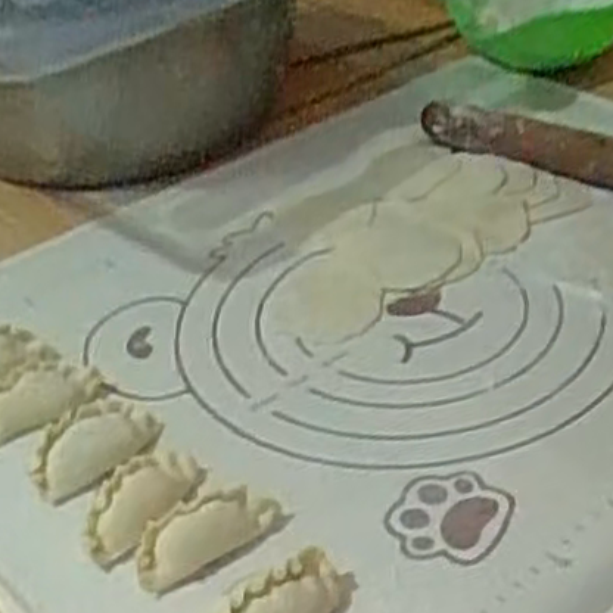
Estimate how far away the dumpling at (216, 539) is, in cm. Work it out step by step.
Edge pixels: (139, 582), (275, 501)
Actual size ≈ 6.2 cm
Size in the image = sqrt((275 - 139)^2 + (582 - 501)^2) = 158 px
Focal length ≈ 1110 px
Depth = focal length * actual size / size in the image = 1110 * 6.2 / 158 = 43.6 cm
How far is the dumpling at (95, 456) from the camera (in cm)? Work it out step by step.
Edge pixels: (32, 482), (143, 409)
Actual size ≈ 5.7 cm
Size in the image = sqrt((143 - 32)^2 + (482 - 409)^2) = 133 px
Depth = focal length * actual size / size in the image = 1110 * 5.7 / 133 = 47.6 cm
